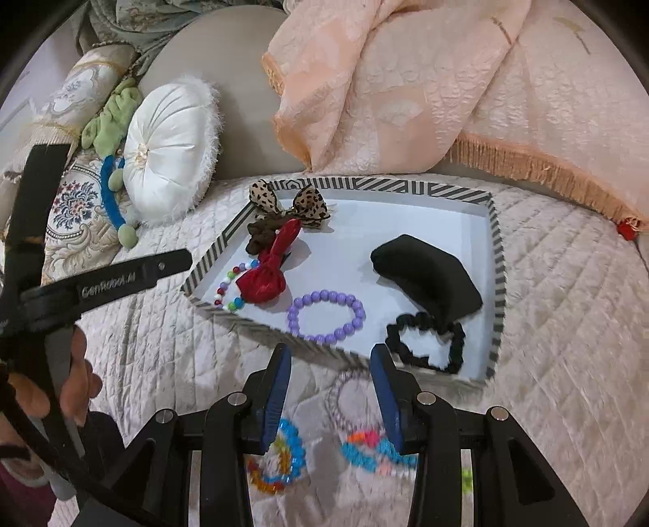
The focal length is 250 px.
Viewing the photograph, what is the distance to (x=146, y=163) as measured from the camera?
0.429 meters

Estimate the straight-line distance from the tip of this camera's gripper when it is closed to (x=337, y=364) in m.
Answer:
0.083

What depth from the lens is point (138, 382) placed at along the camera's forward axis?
0.240 metres

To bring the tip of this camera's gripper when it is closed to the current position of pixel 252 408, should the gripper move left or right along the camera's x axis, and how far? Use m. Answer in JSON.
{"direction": "left", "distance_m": 0.026}

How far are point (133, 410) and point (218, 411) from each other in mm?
277

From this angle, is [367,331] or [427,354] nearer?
[427,354]

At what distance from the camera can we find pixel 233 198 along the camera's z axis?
47.6 centimetres

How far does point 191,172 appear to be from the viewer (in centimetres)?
42.5

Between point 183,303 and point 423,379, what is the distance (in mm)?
312

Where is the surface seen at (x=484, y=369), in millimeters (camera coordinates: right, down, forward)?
(117, 61, 152)

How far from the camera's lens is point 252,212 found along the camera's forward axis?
356mm

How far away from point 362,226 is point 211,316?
0.216 meters

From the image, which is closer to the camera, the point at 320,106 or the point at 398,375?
the point at 398,375

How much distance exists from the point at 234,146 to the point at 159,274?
1.642 feet

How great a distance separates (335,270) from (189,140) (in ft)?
1.373

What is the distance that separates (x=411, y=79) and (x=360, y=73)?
8.4 centimetres

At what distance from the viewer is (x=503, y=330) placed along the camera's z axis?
0.146m

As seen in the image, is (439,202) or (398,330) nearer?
(398,330)

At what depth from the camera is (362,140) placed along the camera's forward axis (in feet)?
1.170

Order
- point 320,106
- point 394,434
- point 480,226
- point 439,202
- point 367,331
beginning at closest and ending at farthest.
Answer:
point 394,434 → point 367,331 → point 480,226 → point 439,202 → point 320,106

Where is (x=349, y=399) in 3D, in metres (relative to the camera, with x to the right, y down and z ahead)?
(0.019, 0.089, 0.185)

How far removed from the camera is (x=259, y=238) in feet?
0.973

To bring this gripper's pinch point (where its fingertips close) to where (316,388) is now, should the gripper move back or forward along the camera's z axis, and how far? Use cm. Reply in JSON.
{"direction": "forward", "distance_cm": 6.9}

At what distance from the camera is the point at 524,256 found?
216 millimetres

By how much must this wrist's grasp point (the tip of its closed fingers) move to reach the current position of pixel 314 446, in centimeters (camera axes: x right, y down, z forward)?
(-1.0, 8.7, 3.7)

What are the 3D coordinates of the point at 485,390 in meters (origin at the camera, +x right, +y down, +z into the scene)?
(0.126, 0.082, 0.157)

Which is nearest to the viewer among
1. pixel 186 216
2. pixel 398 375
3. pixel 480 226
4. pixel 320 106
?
pixel 398 375
